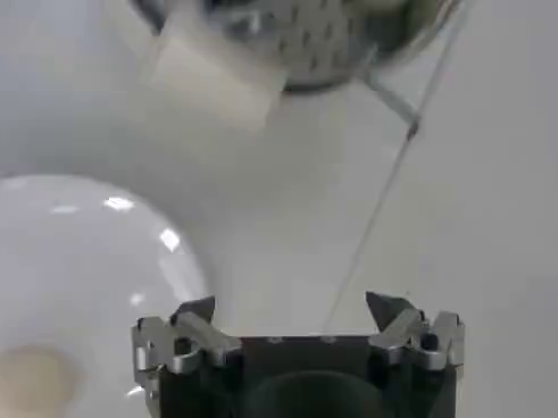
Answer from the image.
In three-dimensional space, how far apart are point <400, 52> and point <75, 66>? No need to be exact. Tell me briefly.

31 cm

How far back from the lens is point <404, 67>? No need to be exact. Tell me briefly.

54 cm.

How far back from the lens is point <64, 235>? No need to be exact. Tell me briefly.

Roughly 37 cm from the viewpoint.

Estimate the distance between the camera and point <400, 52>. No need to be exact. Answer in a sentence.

I'd say 28 cm.

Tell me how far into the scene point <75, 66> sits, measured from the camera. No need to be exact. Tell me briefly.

Roughly 37 cm from the viewpoint.

